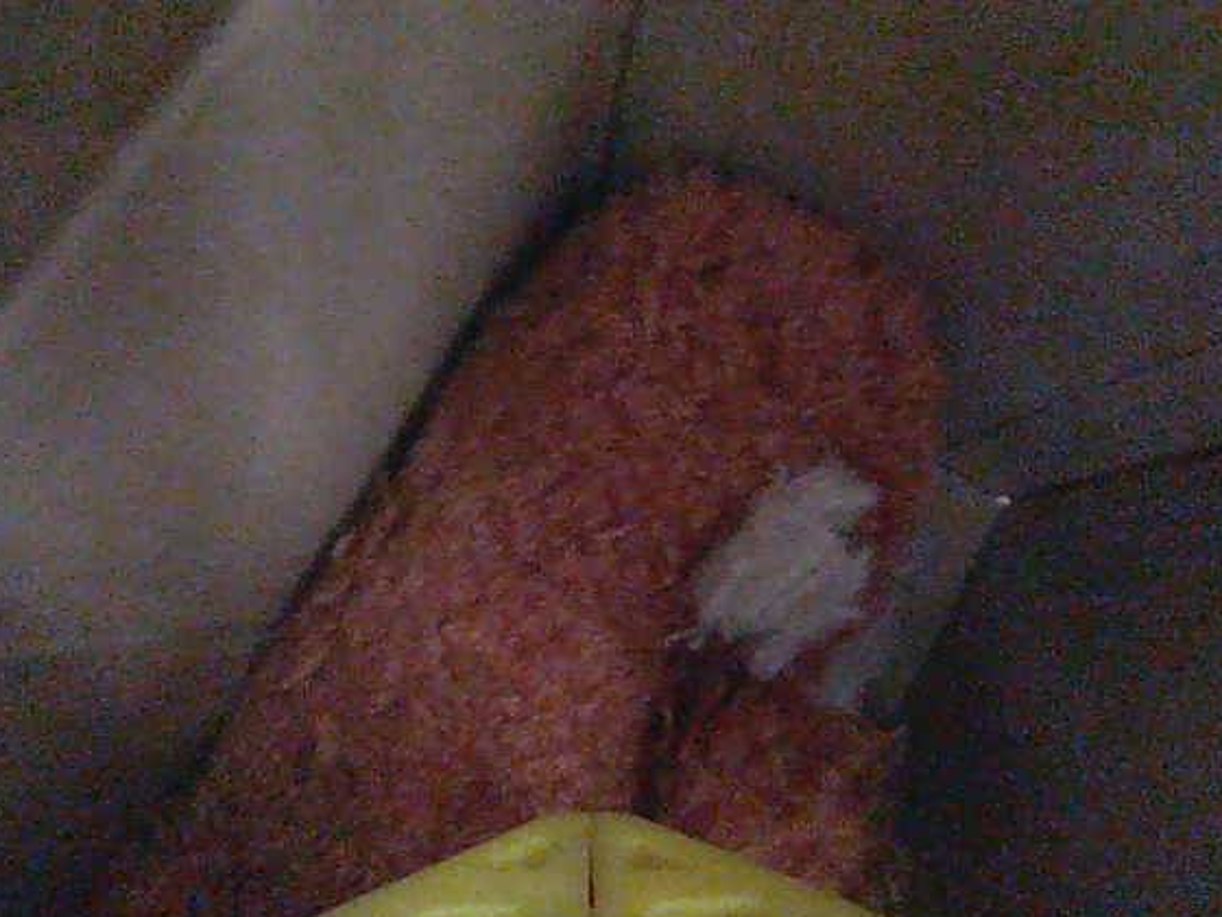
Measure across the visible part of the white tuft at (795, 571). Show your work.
True span ≈ 2.2 cm
Edges: (742, 527), (854, 621)
Span in pixels = √((854 − 742)² + (621 − 527)²) = 146 px
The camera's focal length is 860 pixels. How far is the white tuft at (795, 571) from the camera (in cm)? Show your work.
Depth = focal length × true span / span in pixels = 860 × 2.2 / 146 = 13.0 cm
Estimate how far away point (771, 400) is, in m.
0.13
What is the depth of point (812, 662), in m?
0.12
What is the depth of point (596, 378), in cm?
12.6
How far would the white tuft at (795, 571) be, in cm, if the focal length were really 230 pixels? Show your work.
Depth = focal length × true span / span in pixels = 230 × 2.2 / 146 = 3.5 cm
